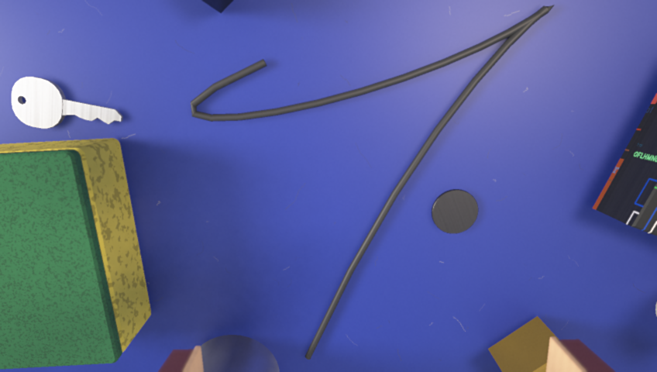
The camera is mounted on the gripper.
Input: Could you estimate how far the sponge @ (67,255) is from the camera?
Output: 16.6 cm
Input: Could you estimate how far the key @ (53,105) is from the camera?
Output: 18.6 cm
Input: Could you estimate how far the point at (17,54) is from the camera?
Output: 18.3 cm
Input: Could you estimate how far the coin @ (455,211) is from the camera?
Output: 20.3 cm
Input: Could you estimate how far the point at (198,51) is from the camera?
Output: 18.4 cm
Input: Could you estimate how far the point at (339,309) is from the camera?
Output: 21.9 cm
